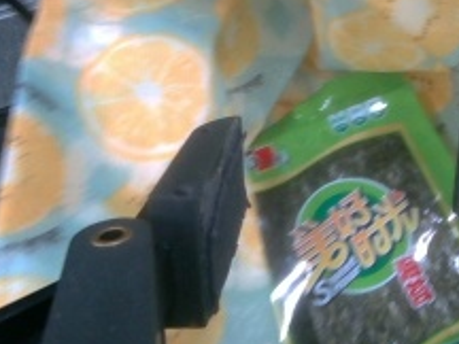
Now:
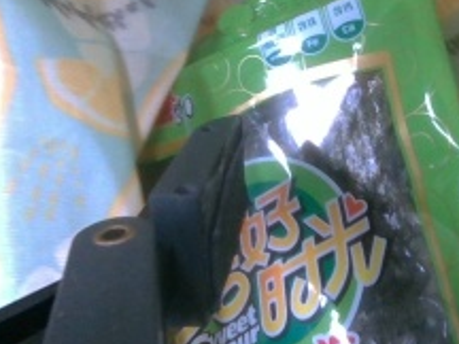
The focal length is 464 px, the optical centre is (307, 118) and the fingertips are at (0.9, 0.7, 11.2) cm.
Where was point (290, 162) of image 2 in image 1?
[356, 180]
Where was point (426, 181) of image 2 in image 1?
[435, 178]
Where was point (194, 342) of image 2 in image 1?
[317, 285]
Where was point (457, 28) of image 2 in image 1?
[439, 121]
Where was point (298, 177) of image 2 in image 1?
[363, 187]
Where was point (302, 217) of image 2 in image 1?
[371, 206]
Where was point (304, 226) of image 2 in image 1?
[373, 210]
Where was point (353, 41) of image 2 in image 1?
[382, 119]
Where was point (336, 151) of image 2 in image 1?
[379, 172]
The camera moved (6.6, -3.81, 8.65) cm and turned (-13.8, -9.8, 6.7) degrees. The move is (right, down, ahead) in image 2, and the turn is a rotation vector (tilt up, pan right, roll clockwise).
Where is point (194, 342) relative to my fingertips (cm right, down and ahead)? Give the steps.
In image 1: (317, 285)
Lens distortion: small
Without the rotation = (317, 285) rotated by (13.8, 9.8, -6.7) degrees = (407, 162)
Disparity in x = 407 - 194 = 213 px
Pixels from centre = 407 - 307 = 100 px
Depth = (focal length * move right - pixels from centre * move ahead) / disparity = (464 * 6.6 - 100 * 8.65) / 213 = (3062.4 - 865) / 213 = 2197.4 / 213 = 10.3 cm
Right of the camera = (x - centre x) * depth / focal length = (194 - 307) * 10.3 / 464 = -2.5 cm
Down from the camera = (y - centre y) * depth / focal length = (342 - 118) * 10.3 / 464 = 5.0 cm
From the fingertips = (right, down, depth) - fingertips = (-2.5, 5.0, 10.3) - (0.9, 0.7, 11.2) = (-3.4, 4.3, -0.9) cm
Between the fingers? no
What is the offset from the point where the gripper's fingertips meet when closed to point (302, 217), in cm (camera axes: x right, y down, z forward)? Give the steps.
In image 1: (371, 206)
Lens distortion: small
Without the rotation = (371, 206) rotated by (13.8, 9.8, -6.7) degrees = (457, 81)
Disparity in x = 457 - 302 = 155 px
Pixels from centre = 457 - 307 = 150 px
Depth = (focal length * move right - pixels from centre * move ahead) / disparity = (464 * 6.6 - 150 * 8.65) / 155 = (3062.4 - 1297.5) / 155 = 1764.9 / 155 = 11.4 cm
Right of the camera = (x - centre x) * depth / focal length = (302 - 307) * 11.4 / 464 = -0.1 cm
Down from the camera = (y - centre y) * depth / focal length = (217 - 118) * 11.4 / 464 = 2.4 cm
From the fingertips = (right, down, depth) - fingertips = (-0.1, 2.4, 11.4) - (0.9, 0.7, 11.2) = (-1.0, 1.7, 0.2) cm
Between the fingers? maybe
